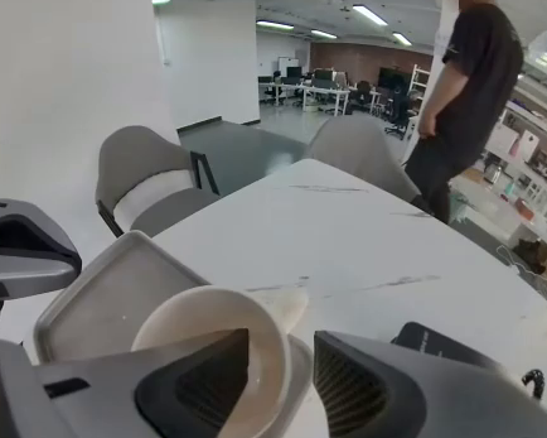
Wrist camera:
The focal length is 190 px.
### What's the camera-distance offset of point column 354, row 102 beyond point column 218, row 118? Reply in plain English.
Roughly 1920 millimeters.

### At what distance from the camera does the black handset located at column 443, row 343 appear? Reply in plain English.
Roughly 110 millimeters from the viewpoint.

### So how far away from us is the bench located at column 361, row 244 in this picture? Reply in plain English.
Maybe 271 millimeters.

